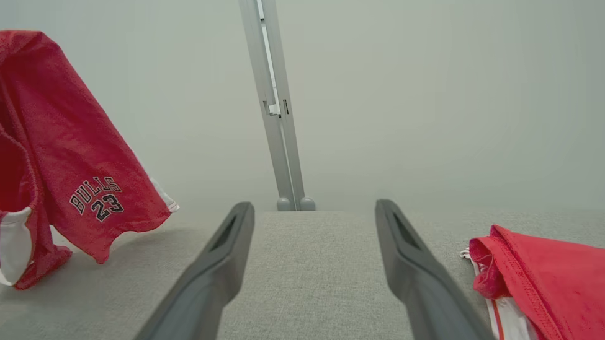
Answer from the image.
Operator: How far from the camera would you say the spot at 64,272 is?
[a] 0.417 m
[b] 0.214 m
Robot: [a] 0.417 m
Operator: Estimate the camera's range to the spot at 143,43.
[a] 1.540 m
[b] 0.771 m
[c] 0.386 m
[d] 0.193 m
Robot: [b] 0.771 m
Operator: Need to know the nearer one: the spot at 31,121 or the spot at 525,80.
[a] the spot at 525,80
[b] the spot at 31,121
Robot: [b] the spot at 31,121
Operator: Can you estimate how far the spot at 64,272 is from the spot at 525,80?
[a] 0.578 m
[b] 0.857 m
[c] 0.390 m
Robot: [b] 0.857 m
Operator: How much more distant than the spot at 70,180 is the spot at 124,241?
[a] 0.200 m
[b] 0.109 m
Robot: [b] 0.109 m
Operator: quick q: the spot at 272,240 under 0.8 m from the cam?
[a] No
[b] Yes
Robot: [b] Yes
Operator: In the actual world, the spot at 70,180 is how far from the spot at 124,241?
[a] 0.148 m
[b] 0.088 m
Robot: [a] 0.148 m
